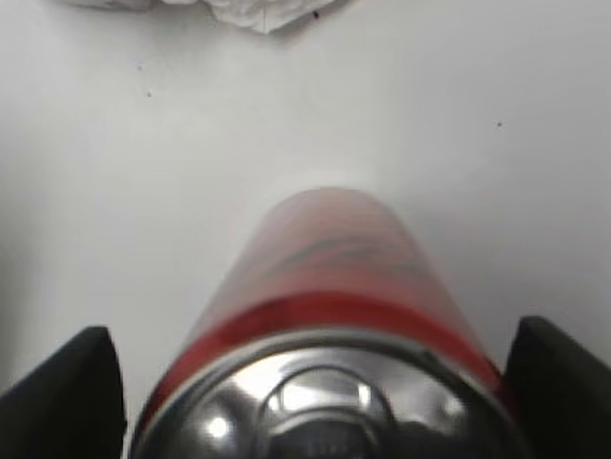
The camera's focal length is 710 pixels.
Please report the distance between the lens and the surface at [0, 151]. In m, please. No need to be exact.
0.23 m

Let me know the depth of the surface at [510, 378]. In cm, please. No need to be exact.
12 cm

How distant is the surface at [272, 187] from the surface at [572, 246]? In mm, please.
98 mm

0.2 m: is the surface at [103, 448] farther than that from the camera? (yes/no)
no

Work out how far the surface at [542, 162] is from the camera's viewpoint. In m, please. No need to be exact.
0.22 m

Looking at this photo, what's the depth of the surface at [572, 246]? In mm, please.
227 mm

